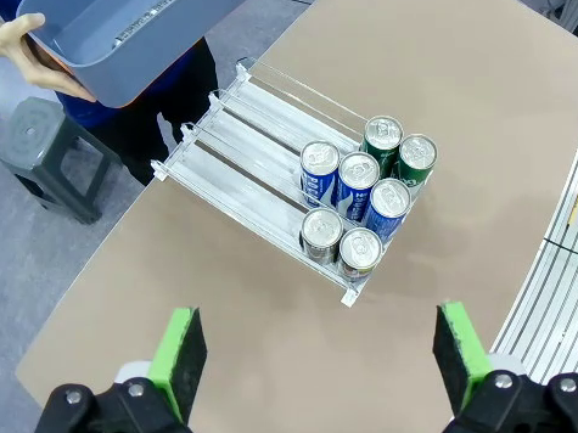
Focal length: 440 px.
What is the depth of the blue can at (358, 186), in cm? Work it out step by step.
Real span ≈ 4.1 cm
Edges: (338, 182), (370, 189)
Span in the image = √((370 - 338)² + (189 - 182)²) = 33 px
Depth = focal length · real span / span in the image = 440 · 4.1 / 33 = 54.7 cm
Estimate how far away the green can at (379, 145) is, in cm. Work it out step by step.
Real span ≈ 4.6 cm
Edges: (363, 141), (397, 151)
Span in the image = √((397 - 363)² + (151 - 141)²) = 35 px
Depth = focal length · real span / span in the image = 440 · 4.6 / 35 = 57.8 cm
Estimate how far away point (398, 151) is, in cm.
57.7
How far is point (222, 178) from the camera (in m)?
0.689
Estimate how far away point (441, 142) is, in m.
0.726
